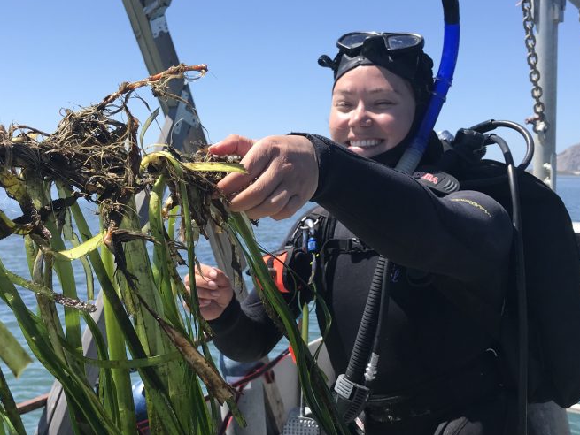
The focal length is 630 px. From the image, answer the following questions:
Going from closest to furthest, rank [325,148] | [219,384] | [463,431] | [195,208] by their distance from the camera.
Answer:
[219,384] < [195,208] < [325,148] < [463,431]

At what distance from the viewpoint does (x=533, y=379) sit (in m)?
1.93

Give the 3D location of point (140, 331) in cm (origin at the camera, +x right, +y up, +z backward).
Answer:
(-22, -17, -92)

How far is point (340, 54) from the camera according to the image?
2342 mm

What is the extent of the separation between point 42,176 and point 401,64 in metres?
1.53

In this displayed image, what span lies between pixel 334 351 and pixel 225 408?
191 cm

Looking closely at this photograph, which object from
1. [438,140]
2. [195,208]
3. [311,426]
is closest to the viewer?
[195,208]

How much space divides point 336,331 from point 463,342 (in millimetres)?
386

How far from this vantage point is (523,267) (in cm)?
182

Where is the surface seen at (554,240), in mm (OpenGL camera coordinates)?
(795, -66, -1918)

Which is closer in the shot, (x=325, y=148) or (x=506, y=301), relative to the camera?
(x=325, y=148)

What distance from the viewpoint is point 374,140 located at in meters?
2.06

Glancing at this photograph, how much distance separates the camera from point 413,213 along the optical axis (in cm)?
137

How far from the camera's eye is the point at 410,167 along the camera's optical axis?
6.48 feet

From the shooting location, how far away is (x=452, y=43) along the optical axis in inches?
89.5

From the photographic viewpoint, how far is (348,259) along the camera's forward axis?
6.63ft

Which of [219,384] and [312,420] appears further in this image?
[312,420]

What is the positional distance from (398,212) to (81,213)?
2.25 ft

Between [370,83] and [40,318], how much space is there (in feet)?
4.88

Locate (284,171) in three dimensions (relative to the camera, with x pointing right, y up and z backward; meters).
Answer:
(-0.01, 0.09, -1.15)

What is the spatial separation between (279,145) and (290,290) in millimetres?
953

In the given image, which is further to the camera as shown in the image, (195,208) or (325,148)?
(325,148)

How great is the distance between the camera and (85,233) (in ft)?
3.12
